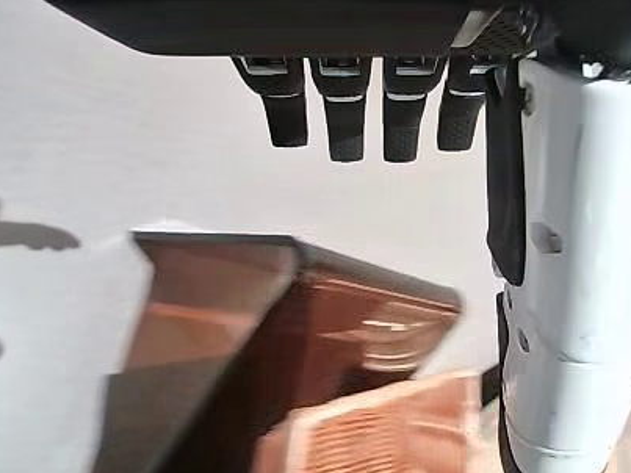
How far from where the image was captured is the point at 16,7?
22.06 inches

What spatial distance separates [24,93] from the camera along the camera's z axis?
0.559 meters

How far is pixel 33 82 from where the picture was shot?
22.26 inches

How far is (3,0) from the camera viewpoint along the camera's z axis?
1.817 ft
